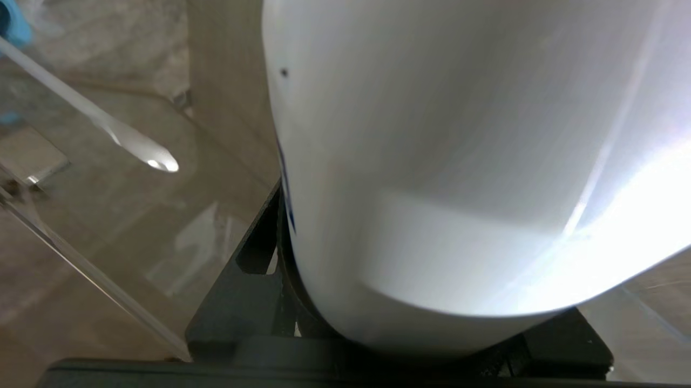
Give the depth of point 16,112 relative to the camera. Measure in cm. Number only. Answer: 45.0
